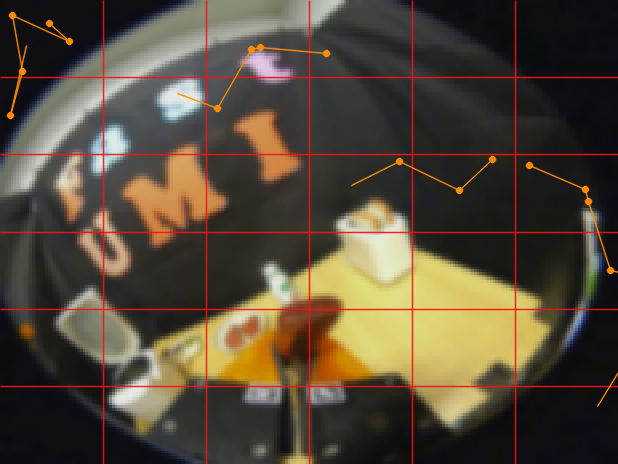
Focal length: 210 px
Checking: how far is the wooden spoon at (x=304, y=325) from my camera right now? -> The camera is 8.3 cm from the wooden spoon at (x=304, y=325).
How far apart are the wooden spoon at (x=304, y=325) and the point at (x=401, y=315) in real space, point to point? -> About 38.7 cm.
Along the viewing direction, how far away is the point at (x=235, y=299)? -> I'd say 76.0 cm.
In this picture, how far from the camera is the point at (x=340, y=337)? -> It's 39.7 cm away.
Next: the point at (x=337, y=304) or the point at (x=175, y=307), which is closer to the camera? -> The point at (x=337, y=304) is the nearer one.
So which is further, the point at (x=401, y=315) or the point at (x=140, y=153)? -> The point at (x=140, y=153) is the more distant one.
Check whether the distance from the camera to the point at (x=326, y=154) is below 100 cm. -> yes
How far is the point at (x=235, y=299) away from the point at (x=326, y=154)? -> Estimated: 73.0 cm.
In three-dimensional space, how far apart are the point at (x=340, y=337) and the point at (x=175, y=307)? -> It's about 70.9 cm.
